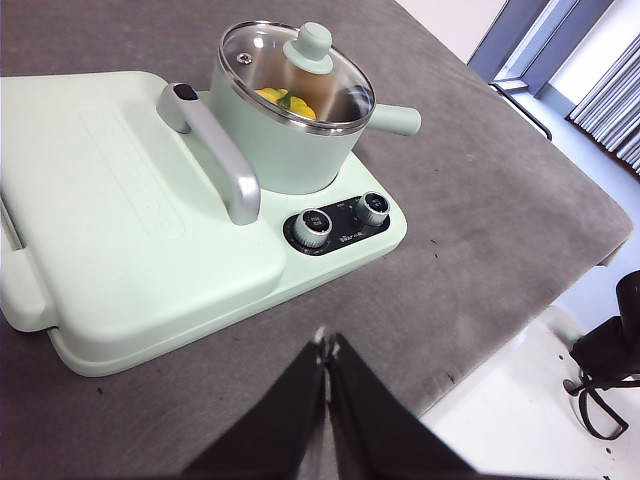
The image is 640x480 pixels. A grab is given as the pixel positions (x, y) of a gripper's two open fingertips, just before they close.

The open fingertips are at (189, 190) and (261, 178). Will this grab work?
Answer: Yes

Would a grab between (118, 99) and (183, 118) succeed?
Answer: No

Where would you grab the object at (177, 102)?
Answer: [[168, 164], [248, 156]]

